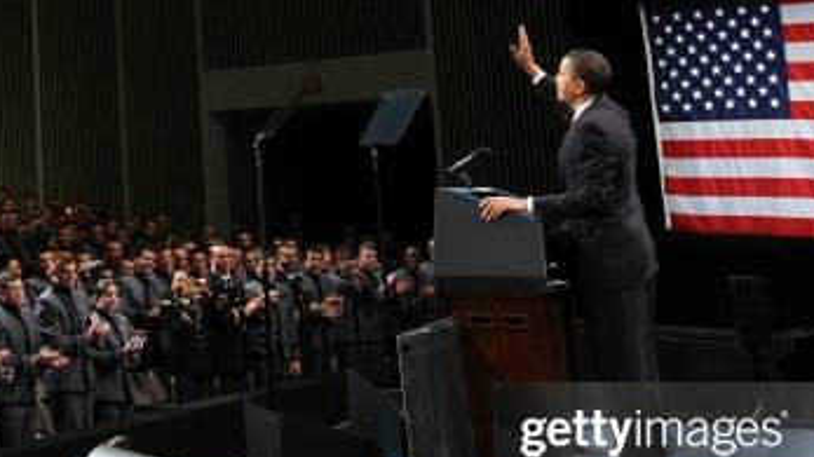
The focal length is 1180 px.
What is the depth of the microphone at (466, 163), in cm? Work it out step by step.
Opposite edges: (442, 183), (492, 149)
Physical size parallel to the image plane ≈ 18.6 cm
Apparent size = √((492 - 442)² + (183 - 149)²) = 60 px
Distance = focal length × physical size / apparent size = 1180 × 18.6 / 60 = 365.8 cm
